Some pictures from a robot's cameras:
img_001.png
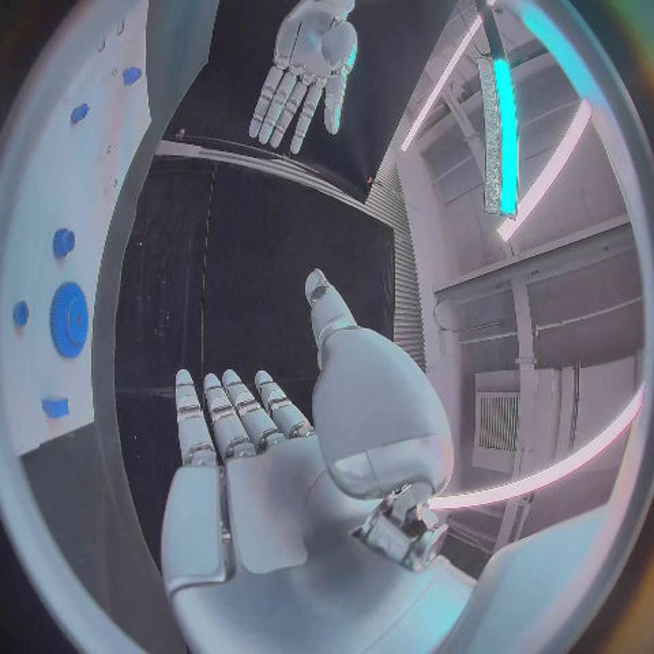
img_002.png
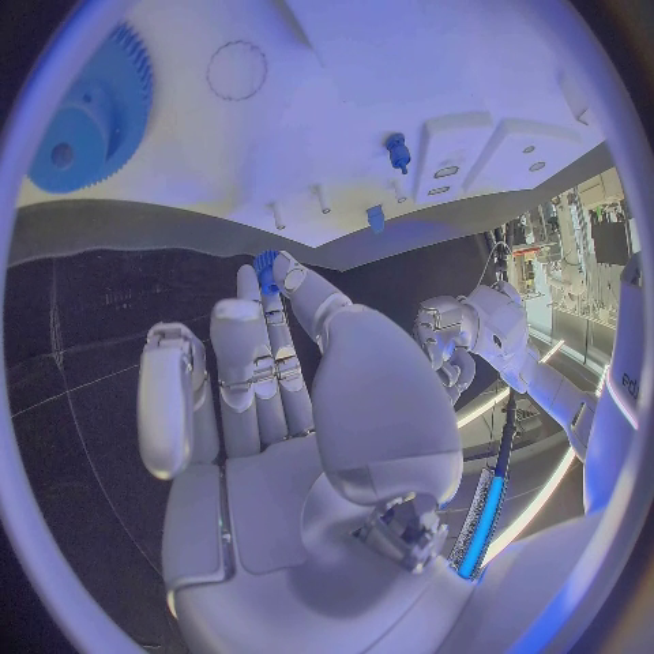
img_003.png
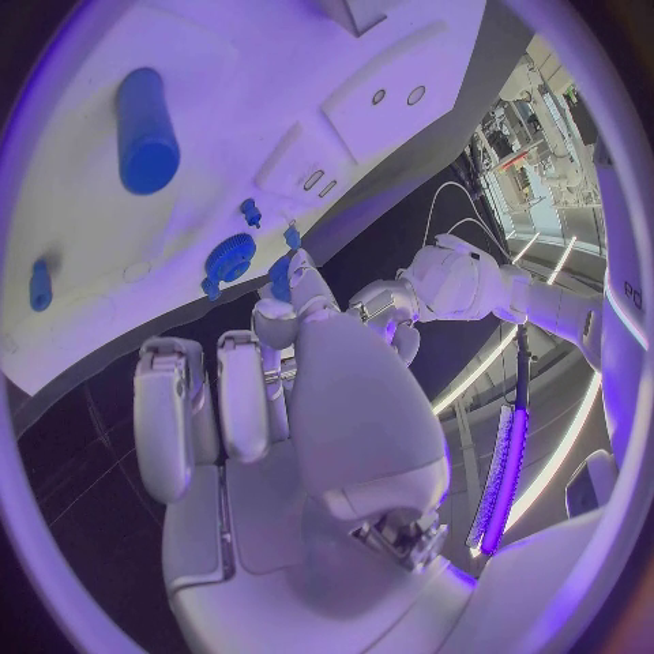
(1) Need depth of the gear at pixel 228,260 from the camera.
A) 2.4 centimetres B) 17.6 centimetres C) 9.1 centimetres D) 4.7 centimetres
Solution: B
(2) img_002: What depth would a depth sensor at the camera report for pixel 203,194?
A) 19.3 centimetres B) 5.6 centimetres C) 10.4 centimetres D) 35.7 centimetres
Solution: C
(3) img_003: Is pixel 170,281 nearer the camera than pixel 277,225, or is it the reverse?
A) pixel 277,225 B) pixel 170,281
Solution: B
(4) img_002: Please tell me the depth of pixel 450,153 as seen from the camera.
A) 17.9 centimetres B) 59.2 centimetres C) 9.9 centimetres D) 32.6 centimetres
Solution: C
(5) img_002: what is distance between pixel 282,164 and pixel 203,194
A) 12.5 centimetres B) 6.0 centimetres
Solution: B
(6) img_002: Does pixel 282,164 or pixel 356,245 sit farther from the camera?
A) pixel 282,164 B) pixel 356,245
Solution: B
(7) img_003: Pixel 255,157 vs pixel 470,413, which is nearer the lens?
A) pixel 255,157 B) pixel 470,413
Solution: A
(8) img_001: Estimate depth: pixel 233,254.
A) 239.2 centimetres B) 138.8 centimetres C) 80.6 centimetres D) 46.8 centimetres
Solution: C
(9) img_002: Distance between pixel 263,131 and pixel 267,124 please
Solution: 0.5 centimetres
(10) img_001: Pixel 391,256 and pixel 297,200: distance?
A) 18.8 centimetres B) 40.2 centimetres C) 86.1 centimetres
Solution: C
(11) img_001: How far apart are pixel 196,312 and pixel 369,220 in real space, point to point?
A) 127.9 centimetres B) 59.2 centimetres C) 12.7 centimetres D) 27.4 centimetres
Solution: A
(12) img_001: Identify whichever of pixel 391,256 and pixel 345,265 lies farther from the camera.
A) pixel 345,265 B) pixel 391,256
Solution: B
